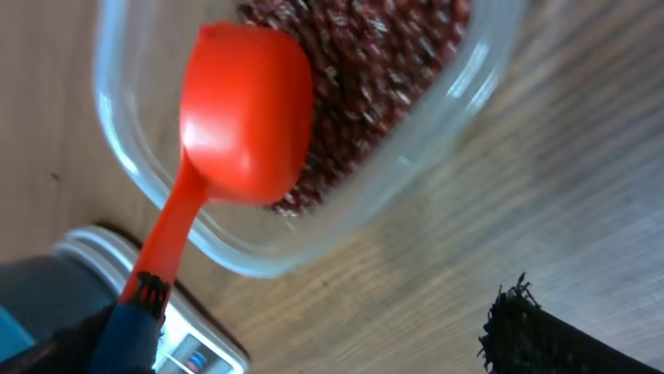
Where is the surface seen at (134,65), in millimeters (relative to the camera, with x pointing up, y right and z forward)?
(49, -80, 136)

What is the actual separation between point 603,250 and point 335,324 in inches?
6.60

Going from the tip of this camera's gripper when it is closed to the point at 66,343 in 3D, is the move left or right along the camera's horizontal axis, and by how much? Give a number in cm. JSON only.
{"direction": "left", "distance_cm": 4.9}

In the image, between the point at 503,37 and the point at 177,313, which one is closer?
the point at 503,37

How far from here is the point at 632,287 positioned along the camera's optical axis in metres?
0.15

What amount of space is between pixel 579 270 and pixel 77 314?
338mm

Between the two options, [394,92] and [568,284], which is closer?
[394,92]

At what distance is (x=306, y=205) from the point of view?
0.16 meters

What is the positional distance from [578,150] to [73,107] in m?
0.36

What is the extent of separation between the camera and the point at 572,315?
16.6cm

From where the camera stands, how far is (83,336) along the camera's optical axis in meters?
0.07

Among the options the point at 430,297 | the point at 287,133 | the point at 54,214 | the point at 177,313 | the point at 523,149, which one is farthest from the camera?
the point at 54,214

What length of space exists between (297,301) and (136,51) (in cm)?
19.2

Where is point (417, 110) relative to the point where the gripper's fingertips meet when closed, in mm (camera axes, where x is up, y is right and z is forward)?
(64, 35, 36)

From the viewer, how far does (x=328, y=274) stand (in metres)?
0.23

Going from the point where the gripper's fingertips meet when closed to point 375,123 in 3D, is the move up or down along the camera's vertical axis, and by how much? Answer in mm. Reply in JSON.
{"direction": "up", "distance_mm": 60}

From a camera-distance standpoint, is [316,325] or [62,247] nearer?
[316,325]

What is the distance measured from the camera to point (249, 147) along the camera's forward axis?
0.377 feet

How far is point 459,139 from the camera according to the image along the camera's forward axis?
158 mm

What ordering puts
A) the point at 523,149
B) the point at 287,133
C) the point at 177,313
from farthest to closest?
the point at 177,313, the point at 523,149, the point at 287,133

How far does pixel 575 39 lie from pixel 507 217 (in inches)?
3.12

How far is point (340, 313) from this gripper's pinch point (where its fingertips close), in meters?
0.15

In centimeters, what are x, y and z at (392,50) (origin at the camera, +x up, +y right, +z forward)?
(5.0, 2.4, 12.5)

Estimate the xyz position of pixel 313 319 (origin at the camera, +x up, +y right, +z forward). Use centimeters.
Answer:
(-10.0, -1.2, 25.2)

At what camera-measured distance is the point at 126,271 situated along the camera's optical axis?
0.991 ft

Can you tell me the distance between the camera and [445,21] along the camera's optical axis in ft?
0.36
